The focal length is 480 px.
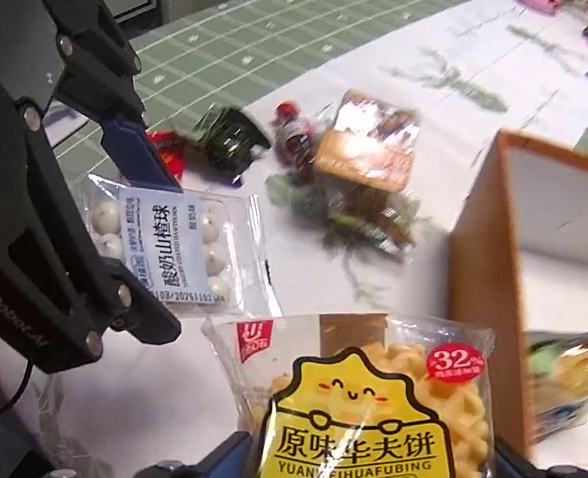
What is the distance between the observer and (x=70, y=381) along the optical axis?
0.301m

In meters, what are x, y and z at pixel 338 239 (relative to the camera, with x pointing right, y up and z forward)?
(0.035, 0.000, 0.387)

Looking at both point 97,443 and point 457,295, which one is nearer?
point 97,443

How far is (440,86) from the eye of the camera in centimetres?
55.4

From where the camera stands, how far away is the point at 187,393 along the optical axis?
0.300 m

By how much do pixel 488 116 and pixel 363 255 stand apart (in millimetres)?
271

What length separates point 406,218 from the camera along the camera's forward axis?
375mm

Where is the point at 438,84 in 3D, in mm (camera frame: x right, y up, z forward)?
(166, 193, 556)

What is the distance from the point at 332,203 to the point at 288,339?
0.254 m

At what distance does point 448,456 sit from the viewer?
11.1 cm

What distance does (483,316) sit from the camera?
263mm

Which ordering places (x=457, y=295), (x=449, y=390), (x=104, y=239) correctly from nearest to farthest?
(x=449, y=390)
(x=104, y=239)
(x=457, y=295)

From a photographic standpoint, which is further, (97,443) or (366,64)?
(366,64)

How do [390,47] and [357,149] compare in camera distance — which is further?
[390,47]

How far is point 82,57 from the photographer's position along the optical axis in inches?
5.94

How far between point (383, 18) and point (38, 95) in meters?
0.655

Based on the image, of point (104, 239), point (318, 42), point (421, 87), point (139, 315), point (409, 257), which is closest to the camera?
point (139, 315)

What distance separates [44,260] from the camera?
0.350 feet

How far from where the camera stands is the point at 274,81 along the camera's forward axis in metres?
0.534

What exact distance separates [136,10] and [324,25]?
5.686 ft

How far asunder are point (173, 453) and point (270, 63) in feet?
1.460

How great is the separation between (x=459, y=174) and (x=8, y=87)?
0.412 m

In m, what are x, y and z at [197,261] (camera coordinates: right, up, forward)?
(-0.041, -0.008, 0.203)
